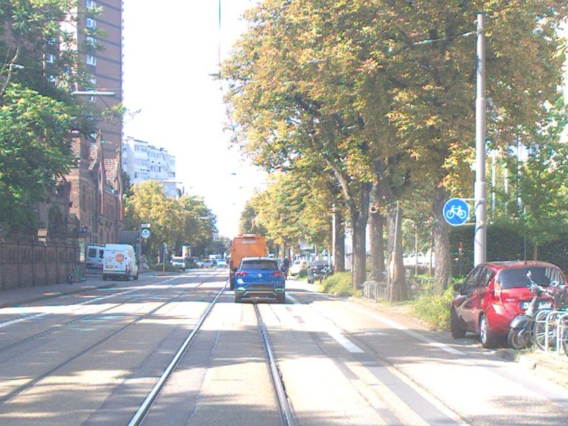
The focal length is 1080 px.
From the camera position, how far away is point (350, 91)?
117 ft

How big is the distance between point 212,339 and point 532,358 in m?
6.33

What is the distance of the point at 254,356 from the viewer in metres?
16.6

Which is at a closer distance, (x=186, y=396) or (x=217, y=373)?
(x=186, y=396)

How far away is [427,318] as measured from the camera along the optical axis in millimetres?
26568

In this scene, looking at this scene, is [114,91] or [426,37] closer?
[426,37]

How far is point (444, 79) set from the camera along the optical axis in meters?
26.7

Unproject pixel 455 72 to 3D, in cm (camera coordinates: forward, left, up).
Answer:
(2785, -440, 342)

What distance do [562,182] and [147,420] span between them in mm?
31904

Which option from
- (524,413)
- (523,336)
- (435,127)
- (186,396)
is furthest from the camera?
(435,127)

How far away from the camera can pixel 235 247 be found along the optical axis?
54.0 m

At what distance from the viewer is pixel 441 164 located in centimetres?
2871

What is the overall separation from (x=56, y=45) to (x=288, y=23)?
989 inches

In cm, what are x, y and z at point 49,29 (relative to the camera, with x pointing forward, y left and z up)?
(4810, 1038, 774)

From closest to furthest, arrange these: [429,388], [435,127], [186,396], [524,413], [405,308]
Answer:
[524,413]
[186,396]
[429,388]
[435,127]
[405,308]

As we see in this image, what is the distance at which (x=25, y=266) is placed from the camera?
52.5 meters

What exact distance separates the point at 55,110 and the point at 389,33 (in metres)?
24.2

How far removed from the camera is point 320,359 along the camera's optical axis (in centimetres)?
1617

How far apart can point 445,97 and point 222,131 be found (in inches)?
1311

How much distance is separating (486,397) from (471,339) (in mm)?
9111

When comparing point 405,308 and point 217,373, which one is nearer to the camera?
point 217,373

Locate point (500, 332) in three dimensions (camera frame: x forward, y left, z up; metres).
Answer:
(19.55, -3.93, -2.07)

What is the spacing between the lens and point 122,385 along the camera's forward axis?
1273 centimetres
